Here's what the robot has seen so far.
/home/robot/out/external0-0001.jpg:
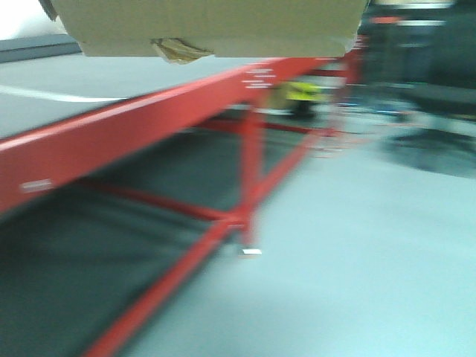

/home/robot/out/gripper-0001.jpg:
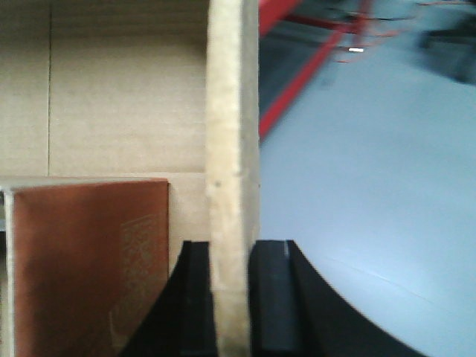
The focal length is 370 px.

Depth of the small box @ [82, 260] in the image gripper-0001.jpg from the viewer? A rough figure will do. about 18 cm
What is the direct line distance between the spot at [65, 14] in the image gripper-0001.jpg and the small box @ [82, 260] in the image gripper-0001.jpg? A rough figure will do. about 19 cm
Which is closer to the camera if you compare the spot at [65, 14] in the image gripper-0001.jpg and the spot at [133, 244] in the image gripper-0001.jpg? the spot at [133, 244] in the image gripper-0001.jpg
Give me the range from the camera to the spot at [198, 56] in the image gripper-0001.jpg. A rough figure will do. about 26 cm
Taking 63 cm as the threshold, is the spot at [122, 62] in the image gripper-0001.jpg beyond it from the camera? no
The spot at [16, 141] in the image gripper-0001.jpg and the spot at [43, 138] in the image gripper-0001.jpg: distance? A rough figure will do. about 2 cm
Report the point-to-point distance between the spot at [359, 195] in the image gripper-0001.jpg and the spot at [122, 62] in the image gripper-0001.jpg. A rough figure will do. about 107 cm
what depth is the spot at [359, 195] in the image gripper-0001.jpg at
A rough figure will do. about 121 cm
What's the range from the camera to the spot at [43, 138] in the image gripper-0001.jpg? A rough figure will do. about 28 cm
